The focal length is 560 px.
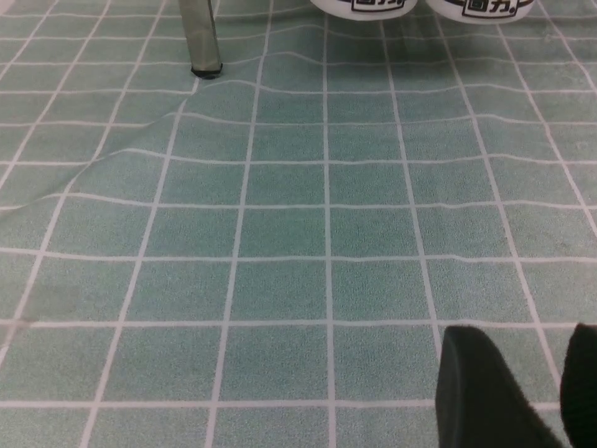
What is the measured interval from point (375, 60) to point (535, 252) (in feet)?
0.66

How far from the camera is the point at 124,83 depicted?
0.41 meters

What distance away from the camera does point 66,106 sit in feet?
1.29

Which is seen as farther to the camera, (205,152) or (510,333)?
(205,152)

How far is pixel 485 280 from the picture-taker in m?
0.28

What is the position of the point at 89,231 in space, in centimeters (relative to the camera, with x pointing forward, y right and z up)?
(30.8, -11.3, -0.4)

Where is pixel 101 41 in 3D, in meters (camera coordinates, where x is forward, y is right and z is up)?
(0.458, -0.158, 0.147)

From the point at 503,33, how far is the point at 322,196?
23.3 centimetres

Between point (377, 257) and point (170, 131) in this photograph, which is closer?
point (377, 257)

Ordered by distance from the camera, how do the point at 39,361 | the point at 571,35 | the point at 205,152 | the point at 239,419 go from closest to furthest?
the point at 239,419
the point at 39,361
the point at 205,152
the point at 571,35

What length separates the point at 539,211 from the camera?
1.023 ft

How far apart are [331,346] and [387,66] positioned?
244 mm

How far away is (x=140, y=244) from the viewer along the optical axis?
11.85 inches

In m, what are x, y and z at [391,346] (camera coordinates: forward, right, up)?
(0.254, 0.042, -0.056)

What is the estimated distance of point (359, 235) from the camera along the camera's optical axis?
302mm

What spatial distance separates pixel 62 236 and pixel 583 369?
270mm

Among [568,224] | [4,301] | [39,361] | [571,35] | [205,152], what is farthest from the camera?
[571,35]

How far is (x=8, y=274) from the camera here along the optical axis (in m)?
0.29

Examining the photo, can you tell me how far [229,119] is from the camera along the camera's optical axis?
0.38 m

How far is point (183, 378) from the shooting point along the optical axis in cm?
24.6

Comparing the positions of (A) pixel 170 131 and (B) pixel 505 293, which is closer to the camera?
(B) pixel 505 293

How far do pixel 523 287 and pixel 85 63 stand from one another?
0.35 metres

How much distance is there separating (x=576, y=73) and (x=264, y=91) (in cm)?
22.5
